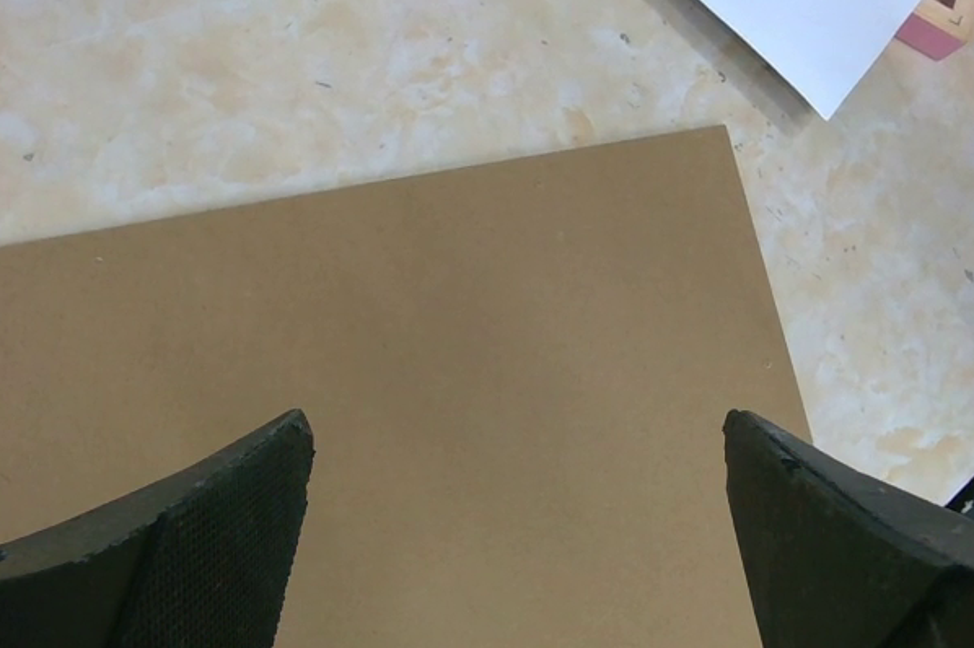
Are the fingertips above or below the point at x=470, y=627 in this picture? above
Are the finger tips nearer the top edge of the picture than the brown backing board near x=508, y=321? no
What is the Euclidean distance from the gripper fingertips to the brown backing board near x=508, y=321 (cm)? 18.6 centimeters
